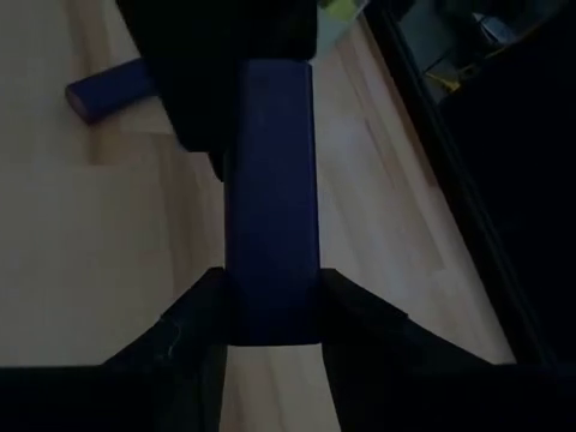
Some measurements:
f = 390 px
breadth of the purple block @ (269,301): 2.3 cm.
